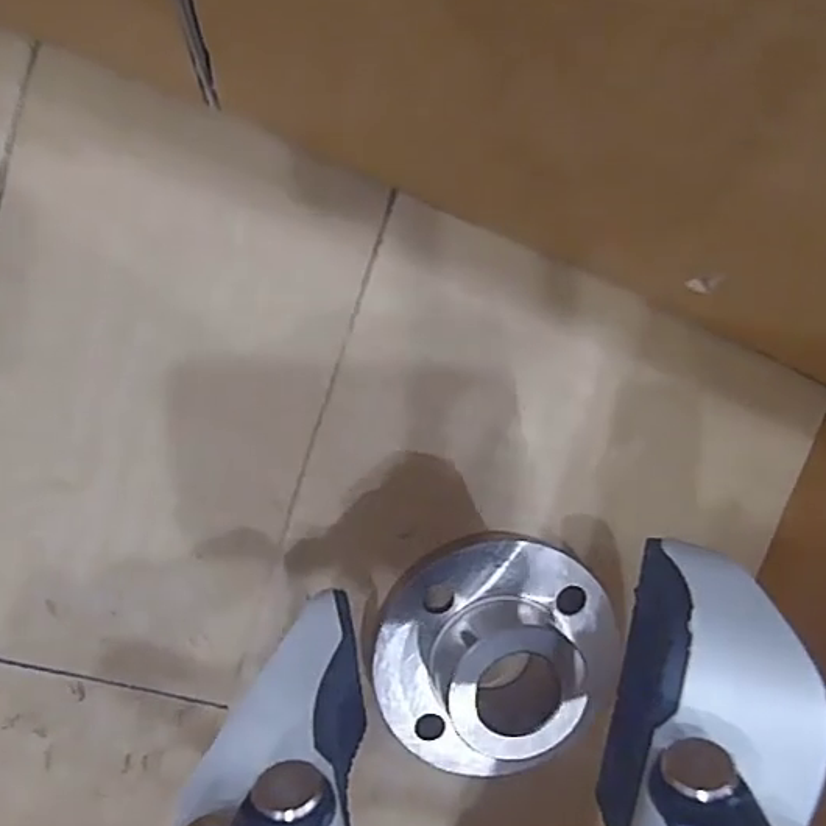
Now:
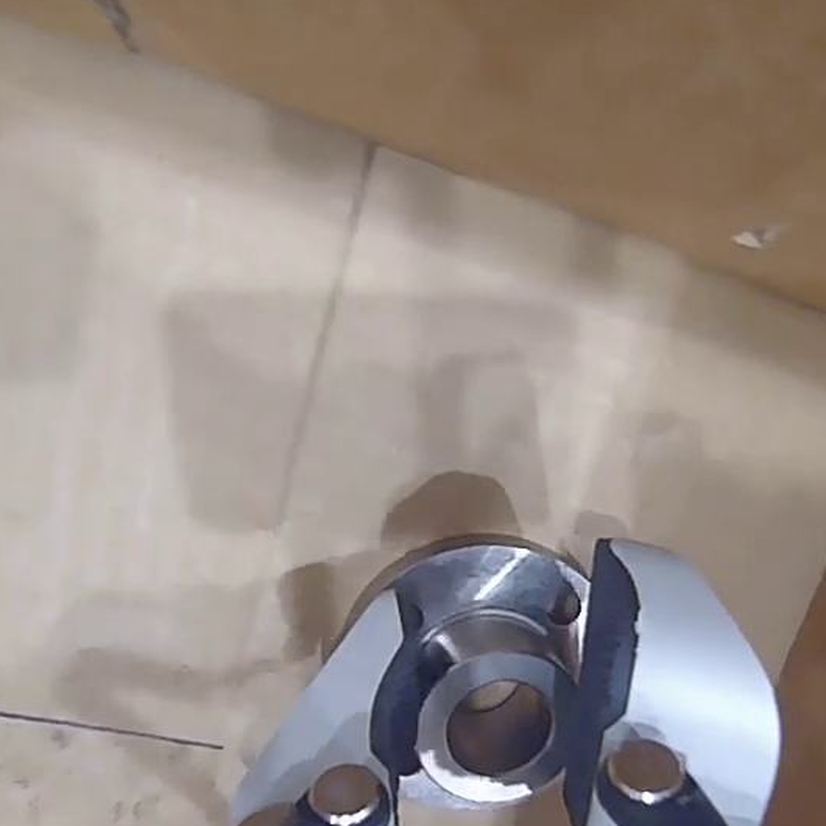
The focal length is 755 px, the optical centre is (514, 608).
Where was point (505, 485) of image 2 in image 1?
[490, 485]
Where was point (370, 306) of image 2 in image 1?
[381, 328]
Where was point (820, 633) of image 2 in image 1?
hidden
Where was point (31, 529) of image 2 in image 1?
[76, 498]
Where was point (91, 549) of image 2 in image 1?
[126, 519]
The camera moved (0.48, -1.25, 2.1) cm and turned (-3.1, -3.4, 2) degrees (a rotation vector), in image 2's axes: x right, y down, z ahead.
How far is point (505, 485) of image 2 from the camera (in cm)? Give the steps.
Same point in image 1: (490, 485)
Lens distortion: small
Without the rotation = (490, 485) rotated by (3.1, 3.4, -2) degrees = (530, 443)
Shift in y = 443 − 485 = -42 px
Pixels from centre = 443 − 608 = -165 px
Depth = (focal length × move down − pixels from centre × move ahead) ÷ shift = (755 × (-1.25) − (-165) × 2.1) ÷ (-42) = (-943.75 − (-346.5)) ÷ (-42) = -597.25 ÷ (-42) = 14.2 cm
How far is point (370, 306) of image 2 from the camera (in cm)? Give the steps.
Same point in image 1: (381, 328)
Lens distortion: small
Without the rotation = (381, 328) rotated by (3.1, 3.4, -2) degrees = (414, 287)
Shift in x = 414 − 370 = 44 px
Pixels from centre = 414 − 514 = -100 px
Depth = (focal length × move right − pixels from centre × move ahead) ÷ shift = (755 × 0.48 − (-100) × 2.1) ÷ 44 = (362.4 − (-210)) ÷ 44 = 572.4 ÷ 44 = 13.0 cm
